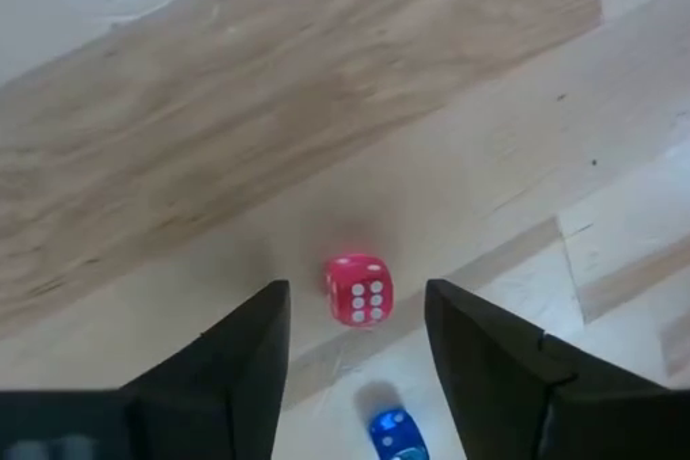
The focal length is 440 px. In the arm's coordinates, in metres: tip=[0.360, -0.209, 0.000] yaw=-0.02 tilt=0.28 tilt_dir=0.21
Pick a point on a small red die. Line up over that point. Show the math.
Small red die: pixel (359, 291)
Going straight down, the gripper lands at: (364, 296)
Offset right in the picture ≈ -0.003 m
Offset up in the picture ≈ 0.004 m
Picture right, in the arm's axes = (cos(yaw), sin(yaw)) = (cos(-0.02), sin(-0.02)) = (1.000, -0.020)
Picture up, in the arm's axes = (-sin(yaw), cos(yaw)) = (0.020, 1.000)
Move = offset right * picture right + offset up * picture up = -0.003 * (1.000, -0.020) + 0.004 * (0.020, 1.000) = (-0.003, 0.004) m
New position = tip + move = (0.360, -0.209) + (-0.003, 0.004) = (0.357, -0.205) m
Length of the move = sqrt((-0.003)^2 + 0.004^2) = 0.005 m
Already lined up (within 0.02 m)? 0.005 < 0.02, so yes
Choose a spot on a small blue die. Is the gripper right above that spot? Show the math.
Small blue die: pixel (391, 433)
Going straight down, the gripper lands at: (364, 296)
Offset right in the picture ≈ 0.010 m
Offset up in the picture ≈ -0.047 m
Picture right, in the arm's axes = (cos(yaw), sin(yaw)) = (cos(-0.02), sin(-0.02)) = (1.000, -0.020)
Picture up, in the arm's axes = (-sin(yaw), cos(yaw)) = (0.020, 1.000)
Move = offset right * picture right + offset up * picture up = 0.010 * (1.000, -0.020) + (-0.047) * (0.020, 1.000) = (0.009, -0.047) m
New position = tip + move = (0.360, -0.209) + (0.009, -0.047) = (0.369, -0.256) m
Length of the move = sqrt(0.009^2 + (-0.047)^2) = 0.048 m
Lined up (within 0.02 m)? 0.048 >= 0.02, so no
